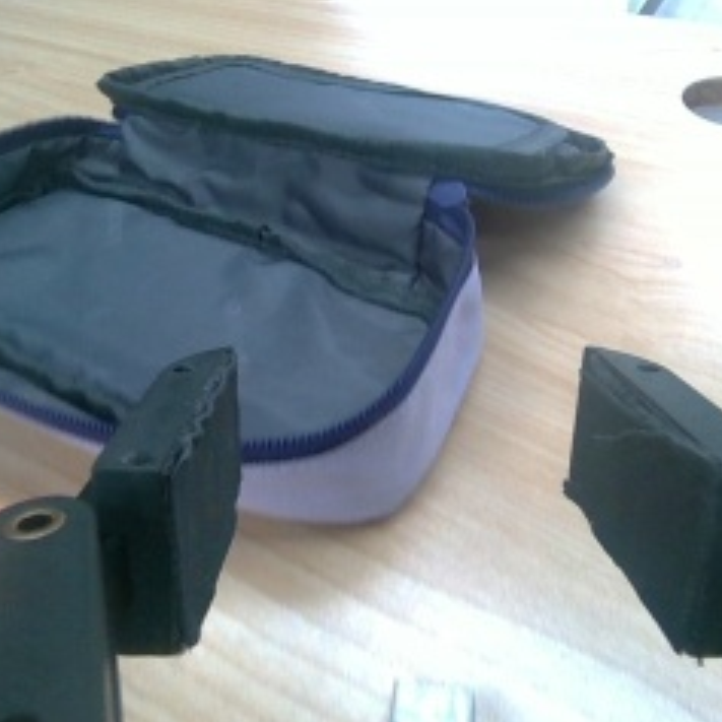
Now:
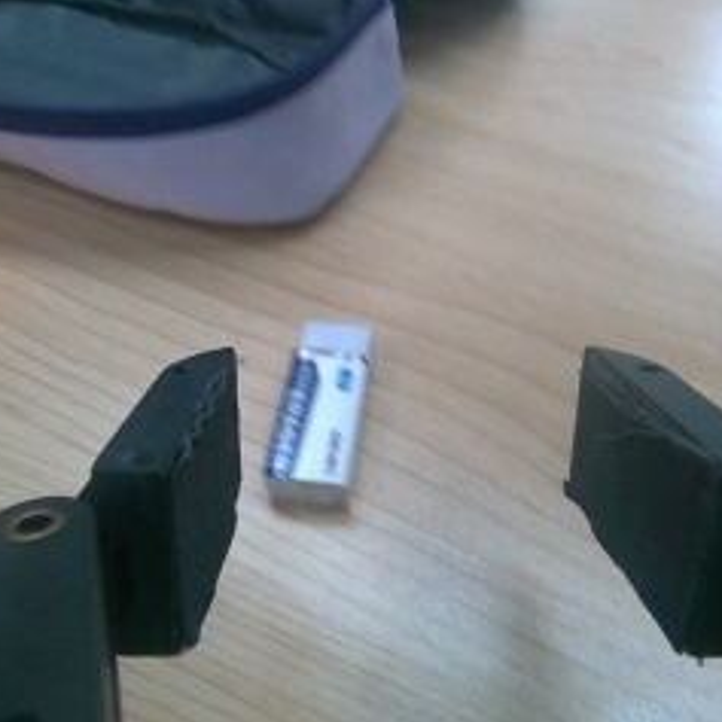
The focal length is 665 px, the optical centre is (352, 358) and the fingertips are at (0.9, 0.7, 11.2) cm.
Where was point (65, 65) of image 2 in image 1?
[125, 279]
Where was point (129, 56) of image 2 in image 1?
[191, 268]
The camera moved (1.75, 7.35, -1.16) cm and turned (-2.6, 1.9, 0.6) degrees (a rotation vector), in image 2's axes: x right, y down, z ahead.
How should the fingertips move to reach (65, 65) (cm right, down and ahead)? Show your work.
In image 1: (125, 279)
Lens distortion: small
With the camera's turn undone = (125, 279) rotated by (2.6, -1.9, -0.6) degrees = (98, 250)
Disparity in y = 250 - 65 = 185 px
Pixels from centre = 250 - 358 = -108 px
Depth = (focal length * move down - pixels from centre * move ahead) / disparity = (665 * 7.35 - (-108) * (-1.16)) / 185 = (4887.75 - 125.28) / 185 = 4762.47 / 185 = 25.7 cm
Right of the camera = (x - centre x) * depth / focal length = (65 - 352) * 25.7 / 665 = -11.1 cm
Down from the camera = (y - centre y) * depth / focal length = (65 - 358) * 25.7 / 665 = -11.3 cm
From the fingertips = (right, down, depth) - fingertips = (-11.1, -11.3, 25.7) - (0.9, 0.7, 11.2) = (-12.0, -12.0, 14.5) cm
If I closed now, would that point be between the fingertips? no
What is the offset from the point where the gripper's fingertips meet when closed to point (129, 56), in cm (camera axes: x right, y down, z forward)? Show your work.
In image 1: (191, 268)
Lens distortion: small
With the camera's turn undone = (191, 268) rotated by (2.6, -1.9, -0.6) degrees = (165, 238)
Disparity in y = 238 - 56 = 182 px
Pixels from centre = 238 - 358 = -120 px
Depth = (focal length * move down - pixels from centre * move ahead) / disparity = (665 * 7.35 - (-120) * (-1.16)) / 182 = (4887.75 - 139.2) / 182 = 4748.55 / 182 = 26.1 cm
Right of the camera ≈ -8.8 cm
Down from the camera ≈ -12.0 cm
From the fingertips = (right, down, depth) - fingertips = (-8.8, -12.0, 26.1) - (0.9, 0.7, 11.2) = (-9.7, -12.7, 14.9) cm
If I closed now, would that point be between the fingertips? no
